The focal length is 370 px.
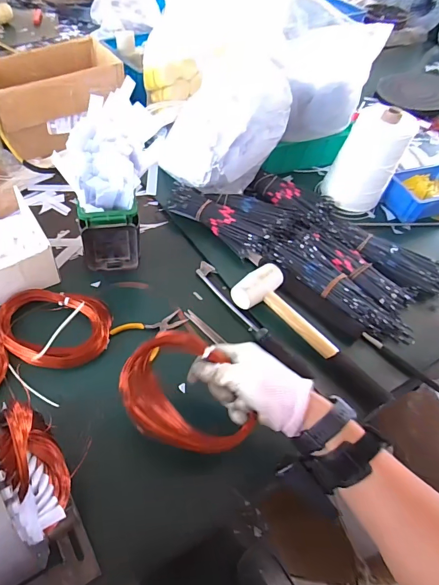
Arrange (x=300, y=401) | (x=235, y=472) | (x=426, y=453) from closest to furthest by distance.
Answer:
(x=300, y=401) → (x=235, y=472) → (x=426, y=453)

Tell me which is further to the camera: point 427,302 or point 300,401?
point 427,302

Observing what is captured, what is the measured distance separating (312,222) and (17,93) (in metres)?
0.62

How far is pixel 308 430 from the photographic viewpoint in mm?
391

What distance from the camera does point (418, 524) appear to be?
36.1cm

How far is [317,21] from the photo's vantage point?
787 mm

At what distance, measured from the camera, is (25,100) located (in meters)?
0.71

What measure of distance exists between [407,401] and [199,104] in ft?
2.91

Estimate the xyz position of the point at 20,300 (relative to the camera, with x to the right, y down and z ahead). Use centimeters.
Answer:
(-30.8, 1.4, 52.3)

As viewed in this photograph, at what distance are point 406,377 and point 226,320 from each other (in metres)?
0.28

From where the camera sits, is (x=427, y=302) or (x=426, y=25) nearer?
(x=427, y=302)

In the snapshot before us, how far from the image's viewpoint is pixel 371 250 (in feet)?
2.40

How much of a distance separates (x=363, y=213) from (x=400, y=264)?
0.17 metres

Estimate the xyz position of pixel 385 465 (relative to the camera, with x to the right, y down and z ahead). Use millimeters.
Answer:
(157, 173, 382)

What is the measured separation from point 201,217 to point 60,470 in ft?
1.65

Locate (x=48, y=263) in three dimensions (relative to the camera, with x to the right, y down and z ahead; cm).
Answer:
(-27.2, -4.4, 54.8)

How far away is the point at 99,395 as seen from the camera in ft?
1.54

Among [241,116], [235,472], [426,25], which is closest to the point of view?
[235,472]

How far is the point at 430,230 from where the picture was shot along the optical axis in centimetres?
88.6

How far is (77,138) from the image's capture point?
0.49 meters

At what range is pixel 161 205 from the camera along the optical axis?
2.468ft

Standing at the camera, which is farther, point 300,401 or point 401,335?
point 401,335

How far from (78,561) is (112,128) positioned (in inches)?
20.53
